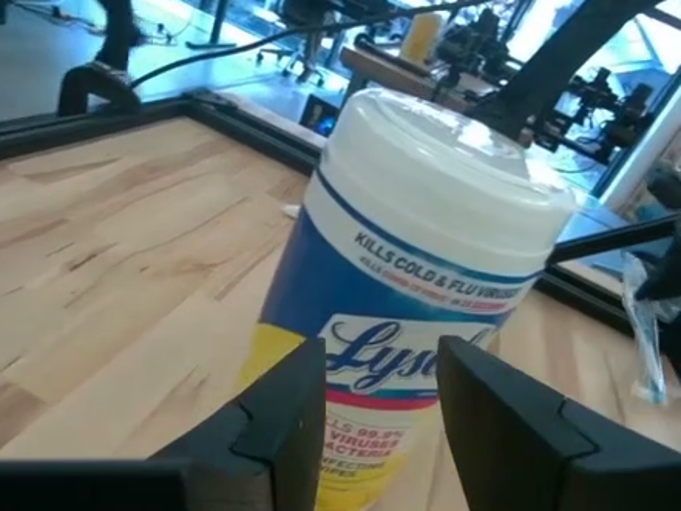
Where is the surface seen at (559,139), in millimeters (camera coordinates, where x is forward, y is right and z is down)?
(2018, 884, -467)

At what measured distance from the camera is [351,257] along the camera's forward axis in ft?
0.629

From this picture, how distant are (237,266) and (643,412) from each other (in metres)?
0.426

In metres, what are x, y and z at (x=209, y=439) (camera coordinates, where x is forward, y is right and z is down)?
(0.061, -0.016, 0.023)

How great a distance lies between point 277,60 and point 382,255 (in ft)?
14.742

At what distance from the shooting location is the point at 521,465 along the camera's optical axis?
6.8 centimetres

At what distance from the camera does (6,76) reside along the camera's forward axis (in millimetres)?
2554

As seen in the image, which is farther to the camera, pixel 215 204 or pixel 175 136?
pixel 175 136

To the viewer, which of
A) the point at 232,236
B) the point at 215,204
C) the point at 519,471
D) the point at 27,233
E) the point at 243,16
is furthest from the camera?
the point at 243,16

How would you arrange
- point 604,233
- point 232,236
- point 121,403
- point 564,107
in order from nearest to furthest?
point 121,403 < point 232,236 < point 604,233 < point 564,107

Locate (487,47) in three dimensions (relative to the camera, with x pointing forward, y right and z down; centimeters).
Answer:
(201.3, 58.7, -83.4)

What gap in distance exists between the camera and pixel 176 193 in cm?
51.8

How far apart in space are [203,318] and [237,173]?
27.4 cm

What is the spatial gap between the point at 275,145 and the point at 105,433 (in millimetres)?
486

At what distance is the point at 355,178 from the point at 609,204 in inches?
176.34

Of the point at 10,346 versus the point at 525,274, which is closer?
the point at 525,274

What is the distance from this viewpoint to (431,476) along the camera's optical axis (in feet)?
1.082

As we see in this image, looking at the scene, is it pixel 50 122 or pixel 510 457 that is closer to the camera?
pixel 510 457

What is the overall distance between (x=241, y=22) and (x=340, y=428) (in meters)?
4.799

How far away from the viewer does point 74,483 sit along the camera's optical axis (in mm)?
34

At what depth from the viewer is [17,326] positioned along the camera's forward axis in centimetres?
31.1

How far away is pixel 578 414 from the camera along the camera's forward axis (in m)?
0.069

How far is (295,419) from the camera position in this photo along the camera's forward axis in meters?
0.067
